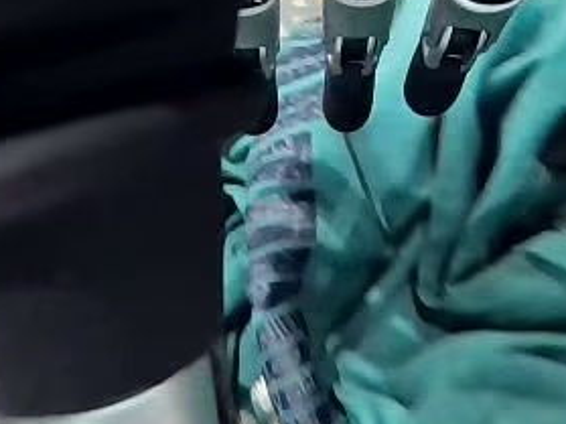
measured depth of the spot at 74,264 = 5.0 cm
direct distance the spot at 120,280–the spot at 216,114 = 1.7 cm
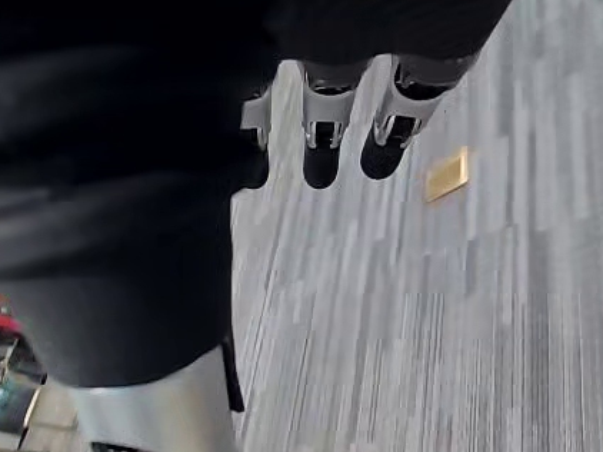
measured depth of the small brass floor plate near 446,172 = 107.3 cm
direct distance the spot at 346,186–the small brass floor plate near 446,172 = 42.6 cm
